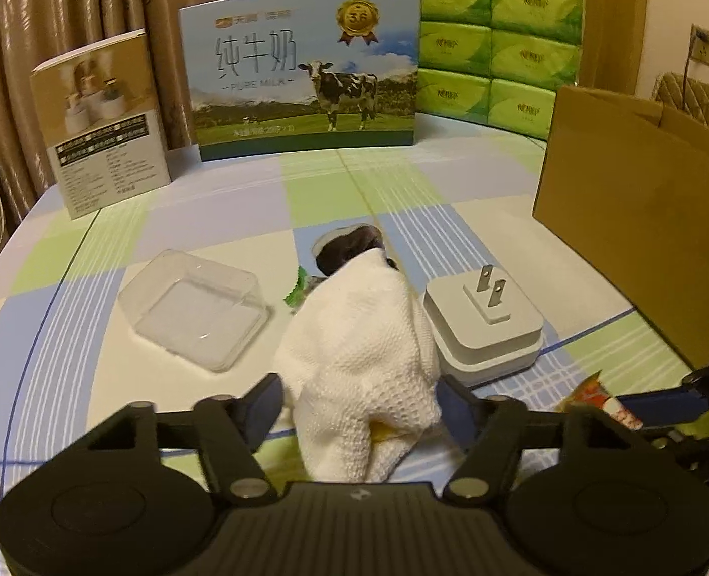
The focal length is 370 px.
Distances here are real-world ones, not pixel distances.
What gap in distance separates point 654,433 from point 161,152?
0.472 meters

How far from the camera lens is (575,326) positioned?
8.72 inches

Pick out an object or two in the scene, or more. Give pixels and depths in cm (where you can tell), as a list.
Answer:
- white crumpled tissue [360,342]: 14.5 cm
- green wrapper [297,287]
- small product box [104,122]: 30.2 cm
- milk carton box [300,77]: 37.9 cm
- clear plastic lid [194,307]
- white plug adapter [485,322]: 18.9 cm

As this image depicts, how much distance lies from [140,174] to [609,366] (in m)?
0.471

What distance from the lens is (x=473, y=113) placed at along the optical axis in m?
0.525

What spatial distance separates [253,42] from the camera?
1.127 ft

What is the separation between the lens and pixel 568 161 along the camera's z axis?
0.848 feet

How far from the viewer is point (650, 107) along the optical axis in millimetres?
274

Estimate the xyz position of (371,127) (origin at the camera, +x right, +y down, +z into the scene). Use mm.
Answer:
(20, -196, 429)

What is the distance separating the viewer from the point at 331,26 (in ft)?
1.124

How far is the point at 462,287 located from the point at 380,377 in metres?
0.095

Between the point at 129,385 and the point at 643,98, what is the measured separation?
3.643ft

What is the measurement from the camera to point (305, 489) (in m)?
0.060

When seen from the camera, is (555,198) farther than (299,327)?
Yes

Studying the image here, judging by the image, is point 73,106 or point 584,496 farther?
point 73,106

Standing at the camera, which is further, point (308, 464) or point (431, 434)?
point (431, 434)

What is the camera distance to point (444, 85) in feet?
1.692

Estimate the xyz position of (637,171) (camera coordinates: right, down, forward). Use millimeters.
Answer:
(195, -81, 195)
